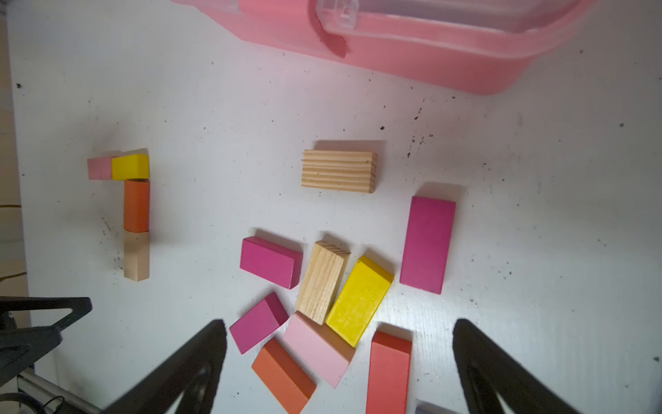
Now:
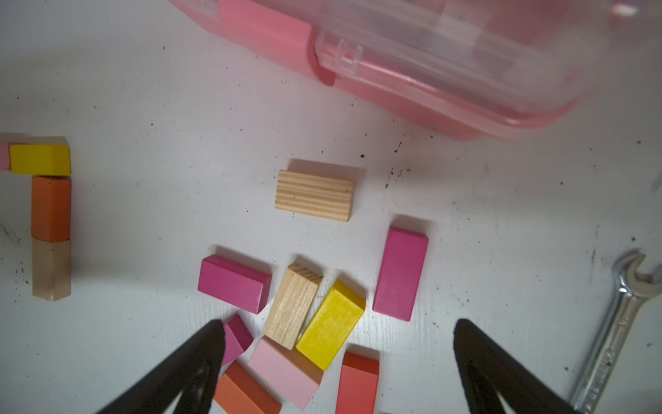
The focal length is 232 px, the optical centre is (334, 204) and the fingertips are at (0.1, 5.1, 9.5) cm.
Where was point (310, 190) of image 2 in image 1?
[333, 165]
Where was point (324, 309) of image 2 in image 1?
[351, 283]
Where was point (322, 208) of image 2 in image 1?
[344, 181]
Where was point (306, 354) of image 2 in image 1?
[336, 329]
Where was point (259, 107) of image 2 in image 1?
[287, 97]
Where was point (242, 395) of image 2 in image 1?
[280, 371]
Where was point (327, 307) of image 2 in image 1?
[353, 281]
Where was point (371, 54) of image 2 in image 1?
[366, 3]
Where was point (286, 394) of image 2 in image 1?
[320, 372]
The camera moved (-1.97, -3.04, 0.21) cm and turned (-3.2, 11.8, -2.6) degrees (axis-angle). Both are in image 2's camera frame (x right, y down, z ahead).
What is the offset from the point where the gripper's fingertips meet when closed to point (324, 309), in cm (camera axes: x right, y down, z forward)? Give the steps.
Match in image 1: (351, 283)
Lens distortion: small
With the camera's turn undone = (351, 283) rotated by (3.2, -11.8, 2.6) degrees = (300, 269)
Disparity in y = 269 − 309 = -40 px
Pixels from centre = 269 − 204 = 65 px
Depth = (focal length × move down − pixels from centre × move ahead) ÷ disparity = (232 × (-3.04) − 65 × 0.21) ÷ (-40) = (-705.28 − 13.65) ÷ (-40) = -718.93 ÷ (-40) = 18.0 cm
Right of the camera ≈ -0.7 cm
Down from the camera ≈ 7.6 cm
Offset = (right, down, depth) − fingertips = (-0.7, 7.6, 18.0) − (0.1, 5.1, 9.5) = (-0.8, 2.5, 8.5) cm
Between the fingers? no
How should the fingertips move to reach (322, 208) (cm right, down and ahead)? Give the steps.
Match in image 1: (344, 181)
Lens distortion: small
With the camera's turn undone = (344, 181) rotated by (3.2, -11.8, 2.6) degrees = (297, 167)
Disparity in y = 167 − 208 = -41 px
Pixels from centre = 167 − 204 = -37 px
Depth = (focal length × move down − pixels from centre × move ahead) ÷ disparity = (232 × (-3.04) − (-37) × 0.21) ÷ (-41) = (-705.28 − (-7.77)) ÷ (-41) = -697.51 ÷ (-41) = 17.0 cm
Right of the camera = (x − centre x) × depth ÷ focal length = (322 − 334) × 17.0 ÷ 232 = -0.9 cm
Down from the camera = (y − centre y) × depth ÷ focal length = (208 − 204) × 17.0 ÷ 232 = 0.3 cm
Offset = (right, down, depth) − fingertips = (-0.9, 0.3, 17.0) − (0.1, 5.1, 9.5) = (-1.0, -4.8, 7.5) cm
Between the fingers? no
